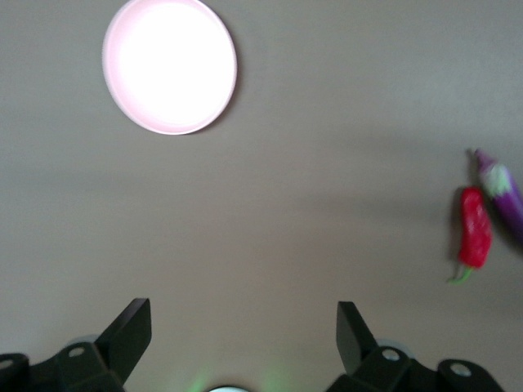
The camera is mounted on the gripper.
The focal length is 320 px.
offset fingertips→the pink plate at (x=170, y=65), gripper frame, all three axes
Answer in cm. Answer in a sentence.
To touch the pink plate, the robot must shift its gripper 13 cm left, 24 cm up and 34 cm forward.

